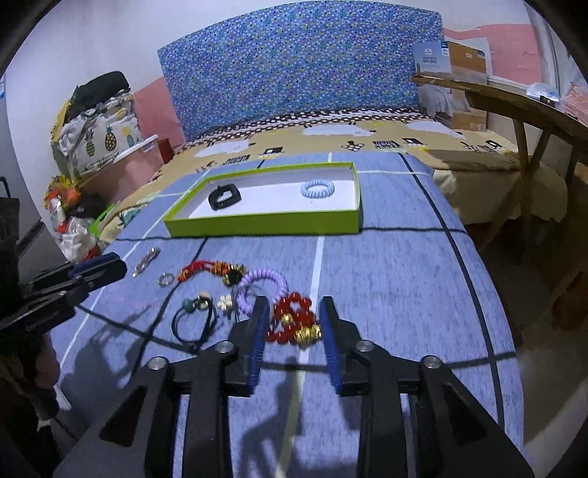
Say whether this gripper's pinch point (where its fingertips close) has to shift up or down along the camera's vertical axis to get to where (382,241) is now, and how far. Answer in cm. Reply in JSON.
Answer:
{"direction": "up", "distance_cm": 4.2}

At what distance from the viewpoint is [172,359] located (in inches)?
6.43

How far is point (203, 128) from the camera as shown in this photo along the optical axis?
53.89 inches

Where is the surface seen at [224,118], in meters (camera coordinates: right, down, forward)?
(-0.464, -0.880, 1.328)

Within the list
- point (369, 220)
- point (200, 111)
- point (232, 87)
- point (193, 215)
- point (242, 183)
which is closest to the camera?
point (369, 220)

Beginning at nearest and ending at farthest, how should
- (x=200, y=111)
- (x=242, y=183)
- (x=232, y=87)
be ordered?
(x=242, y=183)
(x=232, y=87)
(x=200, y=111)

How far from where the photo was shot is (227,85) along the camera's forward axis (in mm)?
1169

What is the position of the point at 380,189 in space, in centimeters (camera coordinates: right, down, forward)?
(13.5, -8.8, 32.2)

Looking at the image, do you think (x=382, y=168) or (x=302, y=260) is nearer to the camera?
(x=302, y=260)

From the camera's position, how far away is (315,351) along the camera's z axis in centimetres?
15.8

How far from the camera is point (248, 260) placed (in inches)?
9.91

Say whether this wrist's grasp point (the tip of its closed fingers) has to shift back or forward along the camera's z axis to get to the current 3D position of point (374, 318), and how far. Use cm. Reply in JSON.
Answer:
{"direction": "forward", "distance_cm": 4.1}

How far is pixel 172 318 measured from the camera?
0.654 feet

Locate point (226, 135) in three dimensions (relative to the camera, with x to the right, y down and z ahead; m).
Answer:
(-0.399, -0.672, 1.211)

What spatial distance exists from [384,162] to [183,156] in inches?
42.44

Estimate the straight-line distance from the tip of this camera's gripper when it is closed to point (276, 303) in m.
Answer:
0.06

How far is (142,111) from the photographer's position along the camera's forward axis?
1.22 meters

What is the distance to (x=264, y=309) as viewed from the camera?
107 millimetres

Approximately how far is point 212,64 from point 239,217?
1.48m

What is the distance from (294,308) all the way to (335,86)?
145.5 cm

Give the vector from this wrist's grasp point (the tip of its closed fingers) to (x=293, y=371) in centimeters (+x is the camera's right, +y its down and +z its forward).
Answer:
(-0.1, 5.4, 1.9)

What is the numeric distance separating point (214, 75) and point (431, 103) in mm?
1386

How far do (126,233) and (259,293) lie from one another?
1.150ft

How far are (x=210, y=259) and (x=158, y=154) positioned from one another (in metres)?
1.27

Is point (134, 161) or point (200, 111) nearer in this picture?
point (134, 161)

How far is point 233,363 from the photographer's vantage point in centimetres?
7.1

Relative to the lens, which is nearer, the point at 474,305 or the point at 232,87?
the point at 474,305
